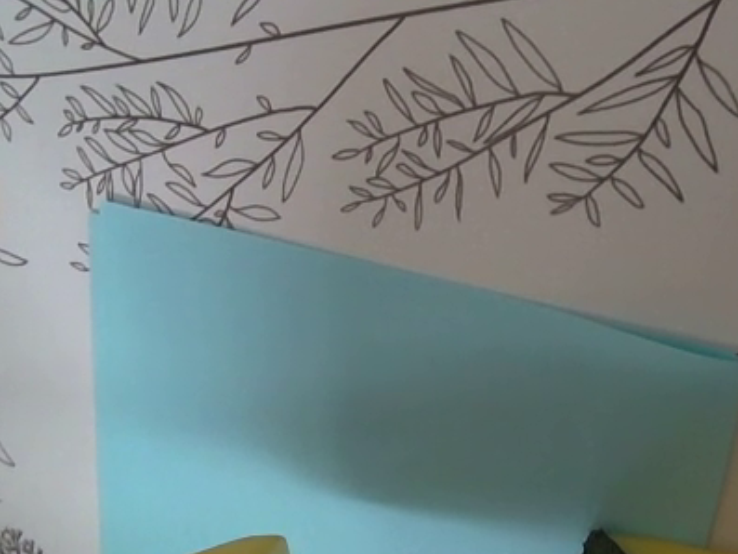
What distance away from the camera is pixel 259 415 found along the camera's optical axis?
0.110 meters

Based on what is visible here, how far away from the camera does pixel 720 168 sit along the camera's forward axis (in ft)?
0.240

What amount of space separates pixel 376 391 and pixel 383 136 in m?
0.034

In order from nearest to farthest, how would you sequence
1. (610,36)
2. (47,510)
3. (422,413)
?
(610,36), (422,413), (47,510)

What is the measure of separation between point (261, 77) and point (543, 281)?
46 millimetres

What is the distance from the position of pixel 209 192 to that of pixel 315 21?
1.13 inches

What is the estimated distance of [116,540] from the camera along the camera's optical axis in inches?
5.16

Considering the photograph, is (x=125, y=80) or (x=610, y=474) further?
(x=125, y=80)

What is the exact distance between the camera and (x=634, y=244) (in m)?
0.079

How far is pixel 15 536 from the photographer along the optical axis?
0.145m

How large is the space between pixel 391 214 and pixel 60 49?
0.195ft

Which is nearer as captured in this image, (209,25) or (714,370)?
(714,370)

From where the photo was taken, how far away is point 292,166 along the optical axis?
0.322ft

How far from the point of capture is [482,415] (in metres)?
0.092

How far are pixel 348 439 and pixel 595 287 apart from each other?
1.65 inches

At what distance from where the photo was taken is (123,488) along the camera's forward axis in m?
0.127

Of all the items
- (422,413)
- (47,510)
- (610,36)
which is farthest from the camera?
(47,510)

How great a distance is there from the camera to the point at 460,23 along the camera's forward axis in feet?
0.274

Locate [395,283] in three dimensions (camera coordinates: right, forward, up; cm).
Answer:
(0.4, 9.4, -0.1)

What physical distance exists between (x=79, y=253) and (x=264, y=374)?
38mm

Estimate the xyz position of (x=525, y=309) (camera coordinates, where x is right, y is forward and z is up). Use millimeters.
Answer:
(19, 87, -4)

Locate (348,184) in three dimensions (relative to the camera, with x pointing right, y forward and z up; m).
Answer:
(-0.002, 0.095, 0.012)

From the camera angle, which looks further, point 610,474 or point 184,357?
point 184,357
